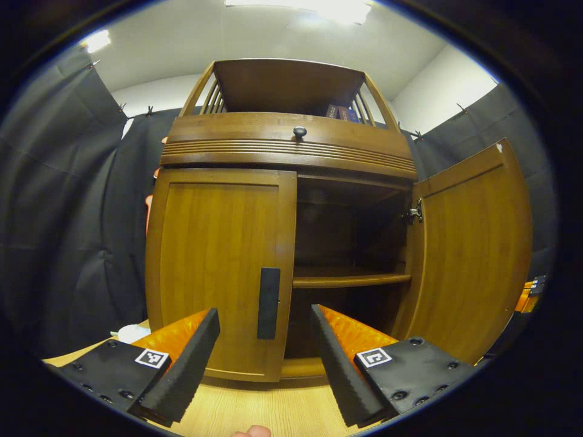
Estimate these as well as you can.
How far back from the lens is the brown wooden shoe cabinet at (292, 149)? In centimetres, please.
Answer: I'd say 35.5 centimeters.
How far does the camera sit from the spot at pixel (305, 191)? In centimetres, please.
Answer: The spot at pixel (305, 191) sits about 49.8 centimeters away.
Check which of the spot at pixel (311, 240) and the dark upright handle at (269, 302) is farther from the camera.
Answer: I think the spot at pixel (311, 240).
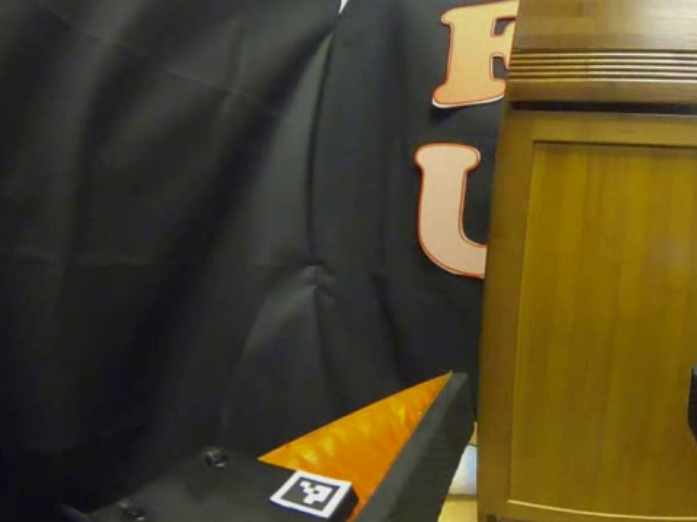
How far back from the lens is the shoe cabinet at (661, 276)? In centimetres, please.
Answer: I'd say 33.3 centimeters.
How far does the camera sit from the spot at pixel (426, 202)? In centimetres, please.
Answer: The spot at pixel (426, 202) sits about 104.4 centimeters away.
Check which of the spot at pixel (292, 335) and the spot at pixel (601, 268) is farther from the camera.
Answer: I think the spot at pixel (292, 335).
